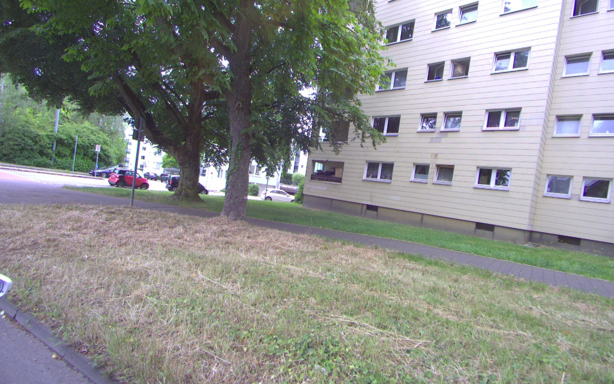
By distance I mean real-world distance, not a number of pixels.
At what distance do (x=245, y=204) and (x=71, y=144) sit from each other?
40.4 m

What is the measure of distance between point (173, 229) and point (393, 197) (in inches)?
535

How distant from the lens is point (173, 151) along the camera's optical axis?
15.3 meters

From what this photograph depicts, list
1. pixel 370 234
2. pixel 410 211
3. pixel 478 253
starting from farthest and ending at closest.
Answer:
pixel 410 211
pixel 370 234
pixel 478 253

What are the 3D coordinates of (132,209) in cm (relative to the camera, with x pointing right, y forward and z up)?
(-554, 993, -25)

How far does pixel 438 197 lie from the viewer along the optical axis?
1626cm

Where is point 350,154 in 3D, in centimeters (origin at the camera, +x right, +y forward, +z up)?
(269, 2018, 286)

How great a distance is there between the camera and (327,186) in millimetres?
21278

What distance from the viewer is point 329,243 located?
740 centimetres

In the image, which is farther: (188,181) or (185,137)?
(185,137)

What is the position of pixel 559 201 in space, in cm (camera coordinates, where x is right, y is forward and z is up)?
(1124, 1414, -4)

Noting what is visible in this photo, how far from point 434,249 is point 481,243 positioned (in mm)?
3191

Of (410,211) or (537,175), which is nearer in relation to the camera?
(537,175)

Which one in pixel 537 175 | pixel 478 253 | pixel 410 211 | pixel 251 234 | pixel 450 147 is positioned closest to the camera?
pixel 251 234

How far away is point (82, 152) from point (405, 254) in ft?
145

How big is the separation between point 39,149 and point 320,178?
33.2m

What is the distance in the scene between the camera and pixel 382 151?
61.1 ft

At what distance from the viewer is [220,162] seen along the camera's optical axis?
2165cm

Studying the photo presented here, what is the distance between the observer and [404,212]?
57.4 feet

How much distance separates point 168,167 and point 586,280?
67.2 meters

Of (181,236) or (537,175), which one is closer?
(181,236)

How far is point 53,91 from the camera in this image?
1507 centimetres

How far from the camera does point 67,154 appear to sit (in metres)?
37.3
